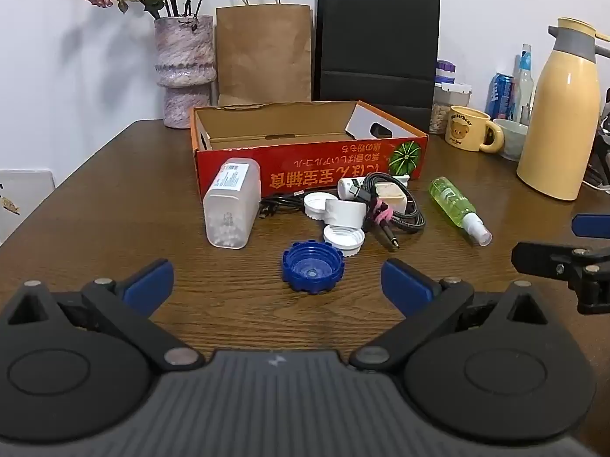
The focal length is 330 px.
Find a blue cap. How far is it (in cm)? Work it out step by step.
Location: (312, 266)
Opposite edges: (282, 266), (343, 266)
Span in the image = 343 - 282 = 61 px
Physical span: about 5.3 cm
Distance = focal length * physical span / span in the image = 330 * 5.3 / 61 = 28.7 cm
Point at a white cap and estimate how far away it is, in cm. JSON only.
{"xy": [475, 227], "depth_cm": 32.2}
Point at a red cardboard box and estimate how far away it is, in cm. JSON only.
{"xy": [305, 152], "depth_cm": 39.8}
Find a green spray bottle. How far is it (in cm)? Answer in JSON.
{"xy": [458, 207], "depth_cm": 35.6}
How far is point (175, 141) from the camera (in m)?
0.605
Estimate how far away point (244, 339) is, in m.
0.220
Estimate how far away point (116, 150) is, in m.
0.567
